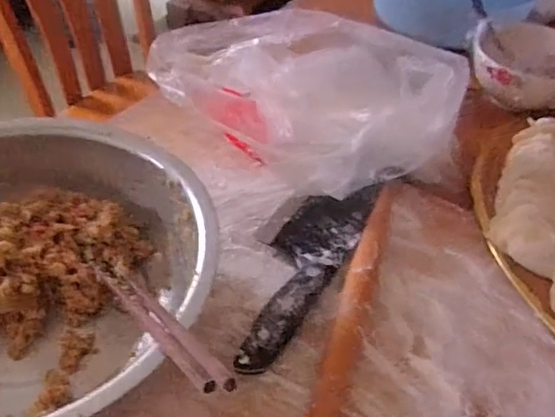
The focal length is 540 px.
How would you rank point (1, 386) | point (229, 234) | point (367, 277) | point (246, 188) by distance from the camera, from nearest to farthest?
point (1, 386) → point (367, 277) → point (229, 234) → point (246, 188)

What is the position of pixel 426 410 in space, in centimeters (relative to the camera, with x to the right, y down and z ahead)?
(10.5, 14.3, 37.2)

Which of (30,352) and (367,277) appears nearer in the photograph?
(30,352)

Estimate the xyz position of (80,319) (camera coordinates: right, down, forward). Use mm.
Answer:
(-149, 85, 399)

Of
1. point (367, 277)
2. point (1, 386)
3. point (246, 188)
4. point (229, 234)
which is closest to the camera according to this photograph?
point (1, 386)

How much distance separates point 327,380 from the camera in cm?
37.6

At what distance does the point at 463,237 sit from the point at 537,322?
0.100 meters

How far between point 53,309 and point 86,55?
93.7 centimetres

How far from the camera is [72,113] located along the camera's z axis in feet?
3.888

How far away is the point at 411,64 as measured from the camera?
1.770 feet

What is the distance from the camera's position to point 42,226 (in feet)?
1.380

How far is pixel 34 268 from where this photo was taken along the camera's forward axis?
0.396m

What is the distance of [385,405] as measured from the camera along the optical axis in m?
0.370

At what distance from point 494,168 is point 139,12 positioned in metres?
0.983

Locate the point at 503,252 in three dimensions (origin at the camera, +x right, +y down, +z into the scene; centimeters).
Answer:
(19.7, 4.1, 47.6)

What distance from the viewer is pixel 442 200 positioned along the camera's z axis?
0.531m

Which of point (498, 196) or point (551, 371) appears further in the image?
point (498, 196)

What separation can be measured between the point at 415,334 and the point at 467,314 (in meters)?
0.050

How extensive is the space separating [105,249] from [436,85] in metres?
0.339

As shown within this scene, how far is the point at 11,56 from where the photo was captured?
1.083m

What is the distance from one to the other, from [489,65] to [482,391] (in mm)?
406

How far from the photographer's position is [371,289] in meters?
0.429

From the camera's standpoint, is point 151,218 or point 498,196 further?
point 498,196
